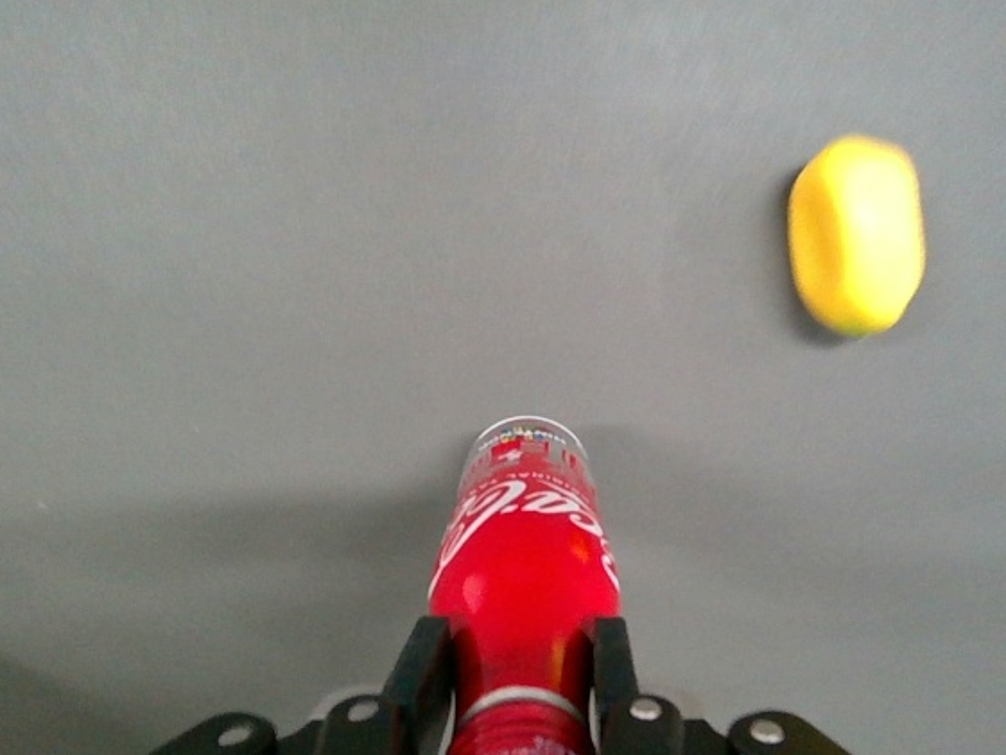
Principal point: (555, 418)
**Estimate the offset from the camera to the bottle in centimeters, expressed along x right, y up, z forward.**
(-0.7, -3.3, 15.5)

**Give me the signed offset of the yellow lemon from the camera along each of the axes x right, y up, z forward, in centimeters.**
(12.5, 7.9, 28.6)

